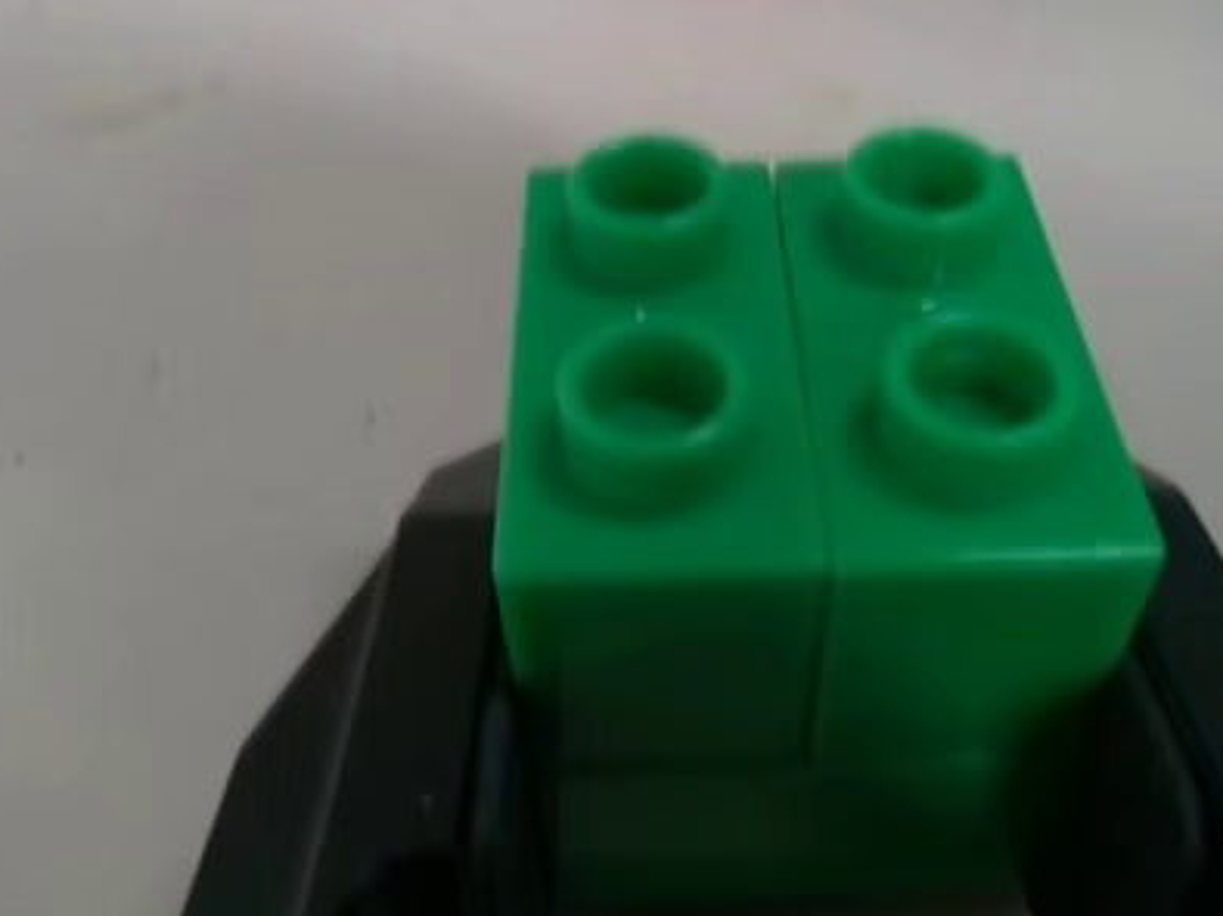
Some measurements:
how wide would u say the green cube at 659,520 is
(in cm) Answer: Approximately 1.7 cm
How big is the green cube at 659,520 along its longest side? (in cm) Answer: Approximately 4.0 cm
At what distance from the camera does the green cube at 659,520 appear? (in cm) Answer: Approximately 6.5 cm
